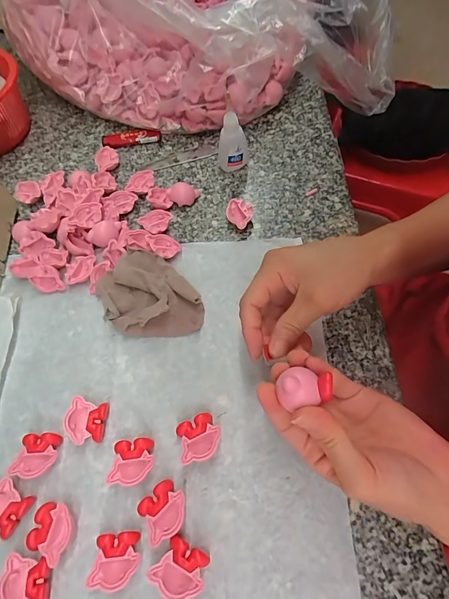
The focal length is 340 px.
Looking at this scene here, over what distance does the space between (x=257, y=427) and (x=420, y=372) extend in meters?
0.17

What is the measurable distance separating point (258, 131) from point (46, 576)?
493 mm

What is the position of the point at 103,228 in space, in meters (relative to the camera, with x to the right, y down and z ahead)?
(-0.127, -0.074, 0.361)

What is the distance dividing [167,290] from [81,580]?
0.24 metres

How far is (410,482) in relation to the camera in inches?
7.86

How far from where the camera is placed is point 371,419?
23.7 cm

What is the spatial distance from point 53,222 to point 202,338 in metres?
0.21

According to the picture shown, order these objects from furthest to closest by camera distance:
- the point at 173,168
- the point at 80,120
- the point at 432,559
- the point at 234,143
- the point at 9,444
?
1. the point at 80,120
2. the point at 173,168
3. the point at 234,143
4. the point at 9,444
5. the point at 432,559

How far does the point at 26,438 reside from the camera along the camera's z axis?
0.29 meters

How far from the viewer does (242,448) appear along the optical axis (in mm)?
286

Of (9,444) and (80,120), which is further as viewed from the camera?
(80,120)

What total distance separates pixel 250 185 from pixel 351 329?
205 mm

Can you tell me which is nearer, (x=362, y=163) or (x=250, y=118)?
(x=250, y=118)

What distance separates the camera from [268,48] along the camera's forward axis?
15.33 inches

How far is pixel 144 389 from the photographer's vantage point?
31.2 centimetres

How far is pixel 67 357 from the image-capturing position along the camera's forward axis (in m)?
0.33

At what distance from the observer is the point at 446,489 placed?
0.20m

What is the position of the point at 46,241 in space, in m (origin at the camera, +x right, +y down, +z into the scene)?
(-0.194, -0.064, 0.376)

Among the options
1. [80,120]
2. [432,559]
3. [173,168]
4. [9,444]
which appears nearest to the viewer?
[432,559]

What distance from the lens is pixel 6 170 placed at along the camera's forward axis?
44.9 centimetres

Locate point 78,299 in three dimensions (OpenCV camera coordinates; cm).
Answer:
(-15.2, 0.0, 35.9)

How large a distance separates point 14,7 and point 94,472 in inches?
21.46

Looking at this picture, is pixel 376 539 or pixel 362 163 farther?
pixel 362 163
